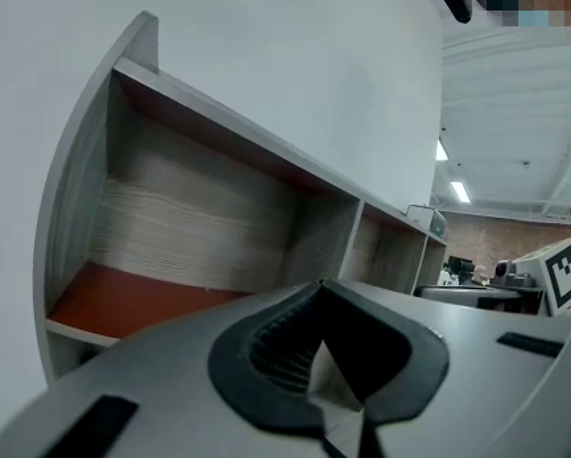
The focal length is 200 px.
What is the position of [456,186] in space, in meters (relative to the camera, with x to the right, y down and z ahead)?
(3.332, -0.696, 2.980)

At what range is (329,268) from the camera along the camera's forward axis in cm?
30.2

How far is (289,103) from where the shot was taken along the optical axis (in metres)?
0.330

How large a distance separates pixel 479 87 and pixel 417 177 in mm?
1884

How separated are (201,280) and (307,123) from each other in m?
0.350

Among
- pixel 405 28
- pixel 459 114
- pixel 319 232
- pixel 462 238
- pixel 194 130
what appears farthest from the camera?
pixel 462 238

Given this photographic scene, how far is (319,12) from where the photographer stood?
0.962 feet

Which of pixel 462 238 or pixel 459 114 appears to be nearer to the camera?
pixel 459 114

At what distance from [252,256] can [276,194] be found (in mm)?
119

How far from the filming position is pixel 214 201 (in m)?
0.303

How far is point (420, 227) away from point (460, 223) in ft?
14.376

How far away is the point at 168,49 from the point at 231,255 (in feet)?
1.132

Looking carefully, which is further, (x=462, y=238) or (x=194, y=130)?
(x=462, y=238)

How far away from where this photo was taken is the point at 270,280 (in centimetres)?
39.6

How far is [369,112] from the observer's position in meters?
0.442

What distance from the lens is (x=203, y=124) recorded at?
0.599 feet

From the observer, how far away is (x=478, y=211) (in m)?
2.910

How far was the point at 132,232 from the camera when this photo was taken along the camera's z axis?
258mm

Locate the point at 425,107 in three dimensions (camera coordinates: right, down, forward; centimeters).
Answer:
(57.2, -48.4, 59.4)

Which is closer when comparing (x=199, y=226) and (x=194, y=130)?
(x=194, y=130)

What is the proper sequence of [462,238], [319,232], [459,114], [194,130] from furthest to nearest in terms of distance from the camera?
[462,238], [459,114], [319,232], [194,130]

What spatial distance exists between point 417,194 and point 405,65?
0.504m

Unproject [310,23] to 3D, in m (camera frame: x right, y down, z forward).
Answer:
(0.040, -0.449, 0.293)
